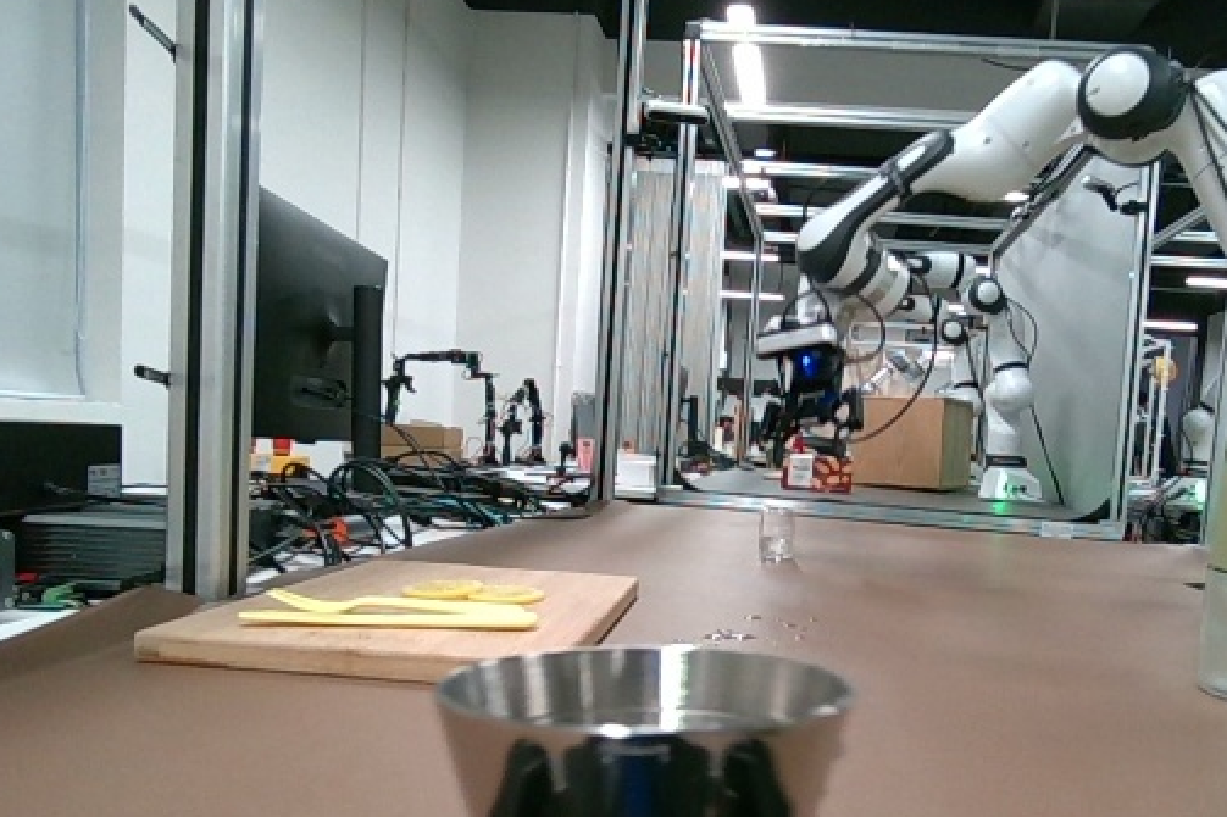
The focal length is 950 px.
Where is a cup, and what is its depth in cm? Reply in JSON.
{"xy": [774, 532], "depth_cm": 122.2}
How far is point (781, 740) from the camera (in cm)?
10.1
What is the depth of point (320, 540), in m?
0.939
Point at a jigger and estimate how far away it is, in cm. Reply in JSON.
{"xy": [640, 784], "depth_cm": 9.5}
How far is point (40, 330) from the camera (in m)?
2.748
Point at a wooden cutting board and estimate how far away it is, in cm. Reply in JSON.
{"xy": [579, 606], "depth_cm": 69.1}
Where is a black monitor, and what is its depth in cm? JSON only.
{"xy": [320, 281], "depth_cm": 134.5}
